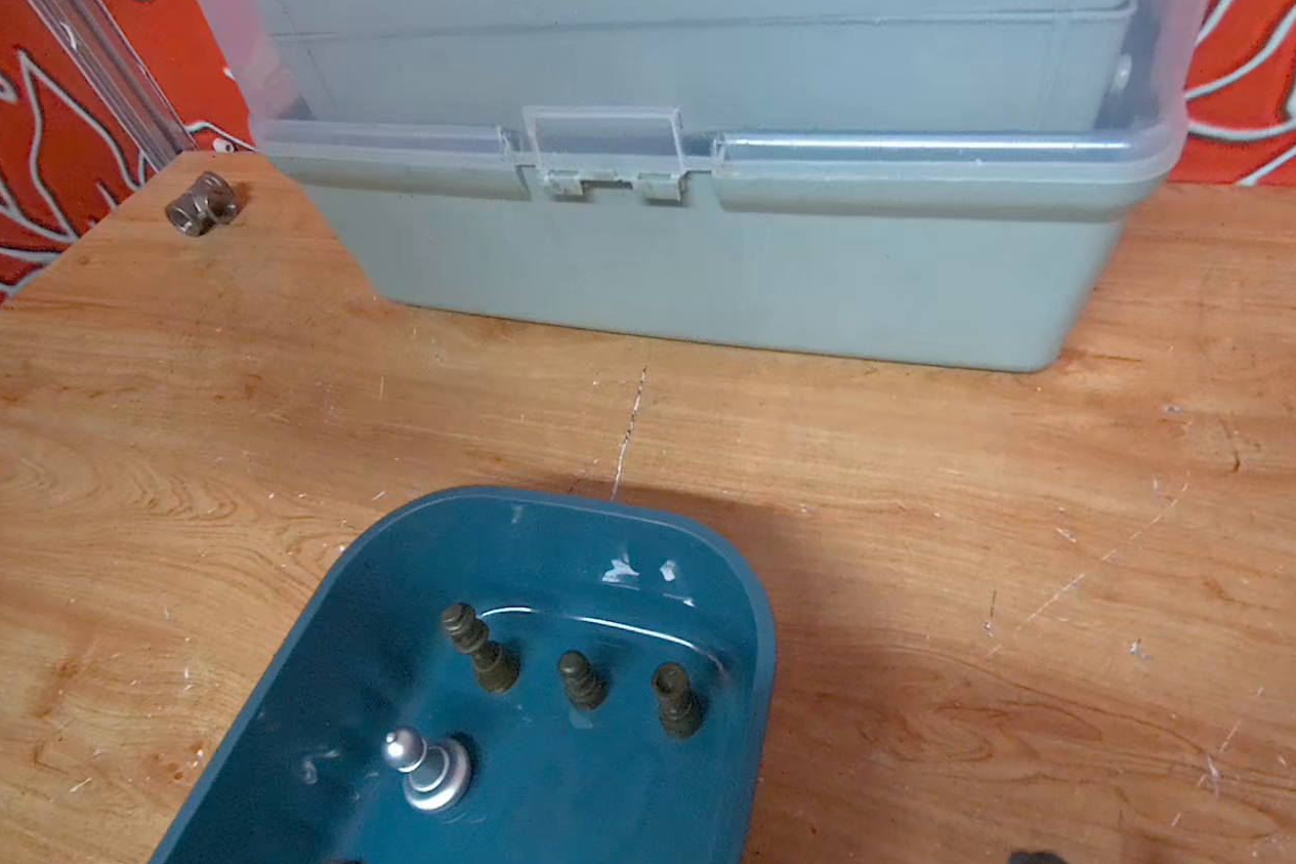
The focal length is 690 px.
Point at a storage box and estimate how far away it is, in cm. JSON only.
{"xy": [780, 124], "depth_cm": 28.0}
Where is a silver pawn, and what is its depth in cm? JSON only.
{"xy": [431, 765], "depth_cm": 25.4}
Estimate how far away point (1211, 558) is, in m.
0.273
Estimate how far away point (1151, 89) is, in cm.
24.3
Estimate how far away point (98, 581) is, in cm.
35.9
